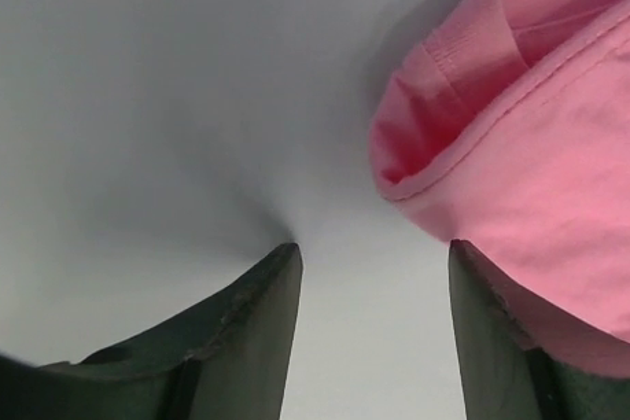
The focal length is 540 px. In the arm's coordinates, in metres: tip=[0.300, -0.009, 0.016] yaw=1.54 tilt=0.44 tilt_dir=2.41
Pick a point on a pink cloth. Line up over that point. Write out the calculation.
Pink cloth: at (599, 124)
Spot straight below the gripper: (361, 237)
Gap right in the picture: about 0.063 m
Gap up in the picture: about 0.033 m
Picture right, in the arm's axes = (cos(yaw), sin(yaw)) = (cos(1.54), sin(1.54)) = (0.031, 1.000)
Picture up, in the arm's axes = (-sin(yaw), cos(yaw)) = (-1.000, 0.031)
Move = gap right * picture right + gap up * picture up = 0.063 * (0.031, 1.000) + 0.033 * (-1.000, 0.031) = (-0.031, 0.064) m
Target = tip + move = (0.300, -0.009) + (-0.031, 0.064) = (0.269, 0.055) m
Length of the move = sqrt((-0.031)^2 + 0.064^2) = 0.071 m
Lined up before the move (within 0.02 m)? 0.071 >= 0.02, so no
